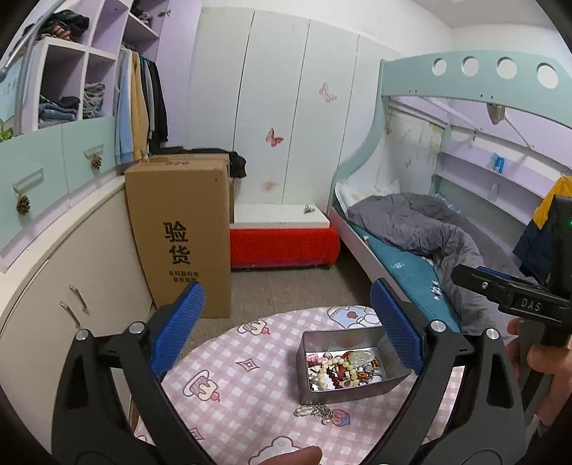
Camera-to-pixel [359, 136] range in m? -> 1.54 m
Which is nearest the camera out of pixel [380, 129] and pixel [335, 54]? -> pixel [335, 54]
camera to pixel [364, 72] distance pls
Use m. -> 1.31 m
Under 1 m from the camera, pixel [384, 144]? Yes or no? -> no
